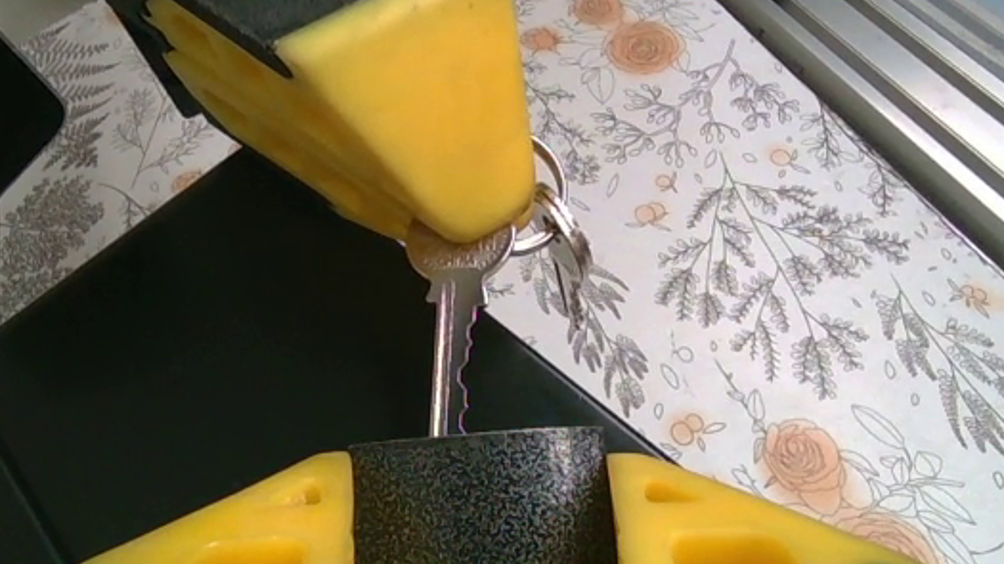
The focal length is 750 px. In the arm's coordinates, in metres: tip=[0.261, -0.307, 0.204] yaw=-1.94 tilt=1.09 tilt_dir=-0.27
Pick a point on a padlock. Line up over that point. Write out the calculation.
Padlock: pixel (475, 524)
Going straight down, the gripper lands at: (485, 493)
Error right in the image ≈ 0.000 m
Error up in the image ≈ -0.005 m
Image right, in the arm's axes = (cos(yaw), sin(yaw)) = (cos(-1.94), sin(-1.94)) = (-0.361, -0.933)
Image up, in the arm's axes = (-sin(yaw), cos(yaw)) = (0.933, -0.361)
Move = error right × image right + error up × image up = 0.000 × (-0.361, -0.933) + (-0.005) × (0.933, -0.361) = (-0.005, 0.002) m
New position = tip + move = (0.261, -0.307) + (-0.005, 0.002) = (0.256, -0.305) m
Distance to move = √((-0.005)² + 0.002²) = 0.005 m
Already lined up (within 0.02 m)? 0.005 < 0.02, so yes
